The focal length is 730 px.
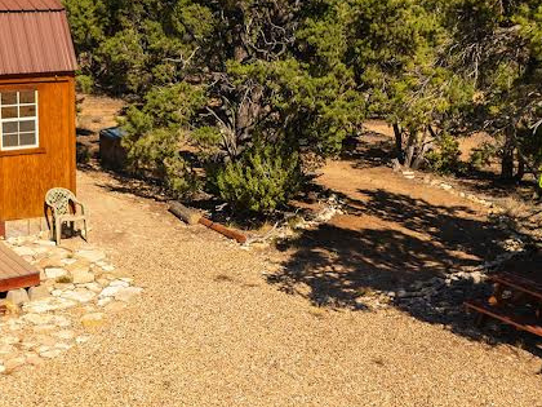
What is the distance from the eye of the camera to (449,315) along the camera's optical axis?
479 inches

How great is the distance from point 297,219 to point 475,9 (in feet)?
24.4

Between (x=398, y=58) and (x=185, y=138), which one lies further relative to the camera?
(x=185, y=138)

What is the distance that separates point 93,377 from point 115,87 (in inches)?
419

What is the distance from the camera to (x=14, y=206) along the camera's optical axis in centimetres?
1326

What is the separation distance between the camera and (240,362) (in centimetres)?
980

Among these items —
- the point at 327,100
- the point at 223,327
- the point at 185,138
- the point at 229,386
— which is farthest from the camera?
the point at 185,138

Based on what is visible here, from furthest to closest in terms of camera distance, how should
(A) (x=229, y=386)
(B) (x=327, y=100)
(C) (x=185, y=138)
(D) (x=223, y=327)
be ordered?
(C) (x=185, y=138) → (B) (x=327, y=100) → (D) (x=223, y=327) → (A) (x=229, y=386)

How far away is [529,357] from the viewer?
10.9 meters

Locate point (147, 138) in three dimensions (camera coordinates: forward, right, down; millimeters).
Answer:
(15364, -2637, -1376)

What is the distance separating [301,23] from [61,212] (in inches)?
252

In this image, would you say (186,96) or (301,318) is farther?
(186,96)

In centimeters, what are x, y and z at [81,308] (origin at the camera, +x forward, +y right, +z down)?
(1088, -290, 161)

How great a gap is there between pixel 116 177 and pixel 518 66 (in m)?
11.6

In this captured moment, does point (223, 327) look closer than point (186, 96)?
Yes

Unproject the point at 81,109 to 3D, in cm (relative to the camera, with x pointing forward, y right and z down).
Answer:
(2937, -780, -390)

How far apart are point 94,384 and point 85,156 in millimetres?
13962

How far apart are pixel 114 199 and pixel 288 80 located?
5.28m

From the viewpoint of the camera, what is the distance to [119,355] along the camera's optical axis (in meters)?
9.56

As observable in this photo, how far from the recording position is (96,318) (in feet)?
34.7

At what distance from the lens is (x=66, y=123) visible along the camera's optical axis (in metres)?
13.5

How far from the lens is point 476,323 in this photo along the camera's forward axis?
1187 cm

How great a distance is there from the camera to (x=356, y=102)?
14905 mm
